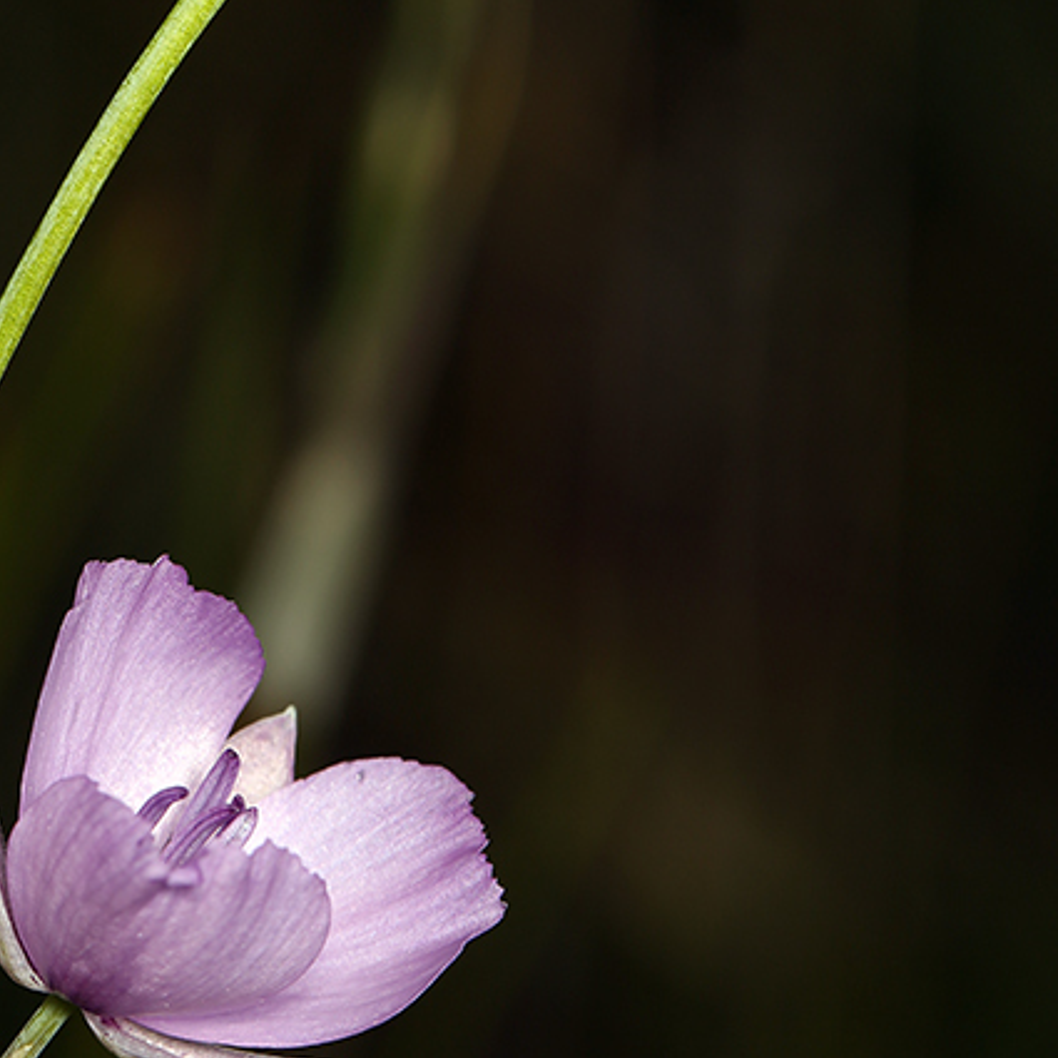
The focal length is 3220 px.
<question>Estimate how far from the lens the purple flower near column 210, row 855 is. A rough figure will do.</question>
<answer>It's 4 inches away.</answer>
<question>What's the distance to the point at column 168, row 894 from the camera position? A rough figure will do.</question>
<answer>About 4 inches from the camera.</answer>
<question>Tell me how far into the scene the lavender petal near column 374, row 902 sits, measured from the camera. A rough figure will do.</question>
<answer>Looks like 5 inches.</answer>
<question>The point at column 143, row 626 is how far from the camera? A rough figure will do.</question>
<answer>Roughly 5 inches.</answer>
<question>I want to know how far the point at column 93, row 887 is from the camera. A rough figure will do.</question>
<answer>4 inches from the camera.</answer>
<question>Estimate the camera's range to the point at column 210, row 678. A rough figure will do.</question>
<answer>It's about 5 inches away.</answer>
